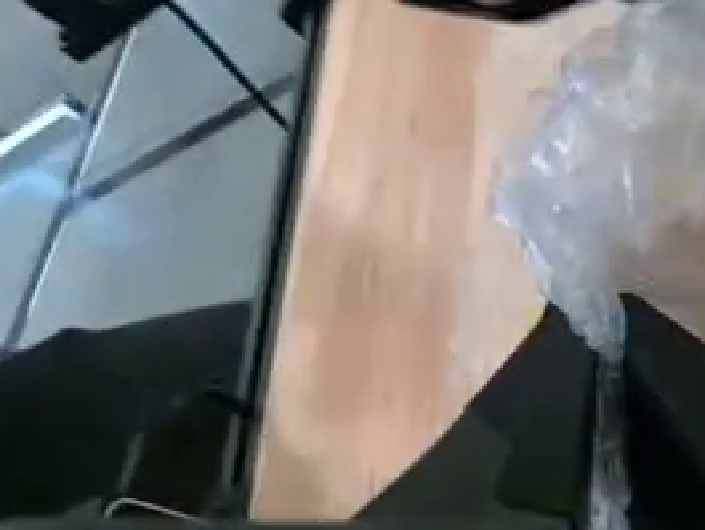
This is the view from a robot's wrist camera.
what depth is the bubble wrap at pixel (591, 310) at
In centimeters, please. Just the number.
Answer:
9.2
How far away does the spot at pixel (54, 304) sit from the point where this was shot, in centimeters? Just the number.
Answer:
236.0
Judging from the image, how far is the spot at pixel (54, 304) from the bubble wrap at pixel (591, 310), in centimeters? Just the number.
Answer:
239.1
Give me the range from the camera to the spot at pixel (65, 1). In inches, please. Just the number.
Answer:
26.8
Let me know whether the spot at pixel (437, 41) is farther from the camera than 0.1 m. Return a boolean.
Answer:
True
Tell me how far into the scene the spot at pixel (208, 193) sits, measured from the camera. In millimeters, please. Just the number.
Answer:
2082
